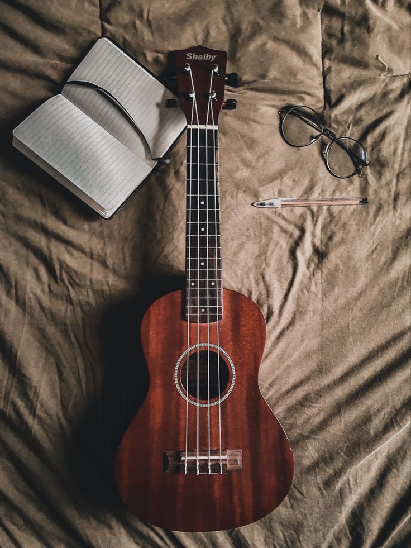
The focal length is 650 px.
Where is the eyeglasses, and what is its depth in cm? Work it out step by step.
Position in the image: (311, 131)
Edges: (278, 111), (363, 175)
Apparent size = sqrt((363 - 278)**2 + (175 - 111)**2) = 106 px
True size ~ 13.5 cm
Depth = focal length * true size / apparent size = 650 * 13.5 / 106 = 82.8 cm
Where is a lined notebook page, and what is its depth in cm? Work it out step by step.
Position in the image: (82, 153)
Edges: (31, 114), (132, 191)
Apparent size = sqrt((132 - 31)**2 + (191 - 114)**2) = 127 px
True size ~ 14.9 cm
Depth = focal length * true size / apparent size = 650 * 14.9 / 127 = 76.3 cm
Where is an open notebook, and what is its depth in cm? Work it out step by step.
Position in the image: (101, 128)
Edges: (60, 182), (147, 71)
Apparent size = sqrt((147 - 60)**2 + (182 - 71)**2) = 141 px
True size ~ 17.0 cm
Depth = focal length * true size / apparent size = 650 * 17.0 / 141 = 78.4 cm
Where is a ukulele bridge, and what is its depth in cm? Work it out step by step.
Position in the image: (202, 461)
Edges: (163, 462), (242, 460)
Apparent size = sqrt((242 - 163)**2 + (462 - 460)**2) = 79 px
True size ~ 8.3 cm
Depth = focal length * true size / apparent size = 650 * 8.3 / 79 = 68.3 cm
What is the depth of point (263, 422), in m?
0.698
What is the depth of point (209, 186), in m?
0.736
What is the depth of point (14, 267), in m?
0.775
